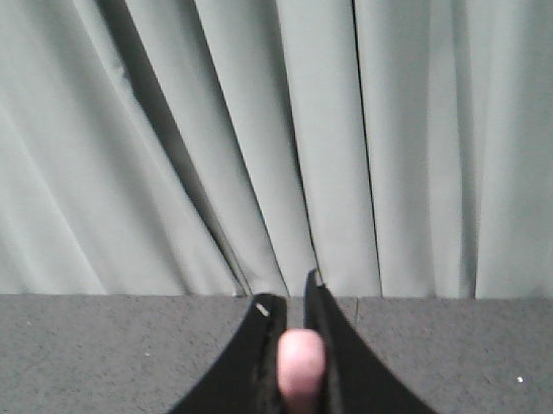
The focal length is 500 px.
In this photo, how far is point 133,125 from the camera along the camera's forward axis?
52.9 cm

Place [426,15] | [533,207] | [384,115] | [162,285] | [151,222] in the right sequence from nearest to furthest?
[426,15]
[384,115]
[533,207]
[151,222]
[162,285]

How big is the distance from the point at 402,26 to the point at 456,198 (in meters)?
0.200

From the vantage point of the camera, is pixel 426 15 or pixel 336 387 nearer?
pixel 336 387

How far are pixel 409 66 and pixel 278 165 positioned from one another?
0.564ft

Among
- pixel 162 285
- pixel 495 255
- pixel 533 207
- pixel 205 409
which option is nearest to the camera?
pixel 205 409

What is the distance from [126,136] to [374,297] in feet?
1.164

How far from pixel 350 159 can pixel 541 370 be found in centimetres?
28.2

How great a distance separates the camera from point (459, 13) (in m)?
0.452

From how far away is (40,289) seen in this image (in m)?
0.740

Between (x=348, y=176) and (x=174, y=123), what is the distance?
196 millimetres

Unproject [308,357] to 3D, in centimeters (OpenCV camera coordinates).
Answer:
(0.5, 2.6, 8.5)

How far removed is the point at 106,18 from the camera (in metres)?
0.487

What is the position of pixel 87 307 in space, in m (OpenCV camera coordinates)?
(-0.260, 0.138, 0.698)

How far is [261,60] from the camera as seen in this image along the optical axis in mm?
493

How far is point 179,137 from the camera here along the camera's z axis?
547 millimetres

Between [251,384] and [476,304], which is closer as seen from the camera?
[251,384]

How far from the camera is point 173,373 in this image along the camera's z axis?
1.871ft

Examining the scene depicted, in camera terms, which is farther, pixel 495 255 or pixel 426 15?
pixel 495 255

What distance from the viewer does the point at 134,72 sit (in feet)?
1.677

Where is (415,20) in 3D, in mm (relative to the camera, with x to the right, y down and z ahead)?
(126, -170, 450)

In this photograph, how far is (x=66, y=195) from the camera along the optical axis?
626 millimetres

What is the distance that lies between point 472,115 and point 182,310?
0.426 meters
